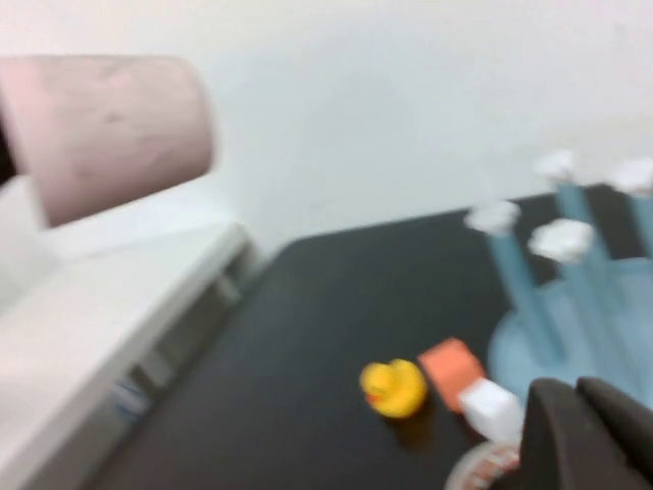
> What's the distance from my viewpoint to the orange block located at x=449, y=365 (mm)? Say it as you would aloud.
Four hundred sixty-nine millimetres
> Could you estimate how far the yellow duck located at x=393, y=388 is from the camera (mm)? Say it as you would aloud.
Four hundred ninety-four millimetres
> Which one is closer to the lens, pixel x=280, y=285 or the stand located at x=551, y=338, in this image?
The stand located at x=551, y=338
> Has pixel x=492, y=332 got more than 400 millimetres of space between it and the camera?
Yes
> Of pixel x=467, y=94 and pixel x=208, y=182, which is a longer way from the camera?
Pixel x=208, y=182
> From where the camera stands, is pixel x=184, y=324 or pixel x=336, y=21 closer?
Pixel x=336, y=21
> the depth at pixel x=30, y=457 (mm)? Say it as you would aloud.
Seven hundred sixty-five millimetres
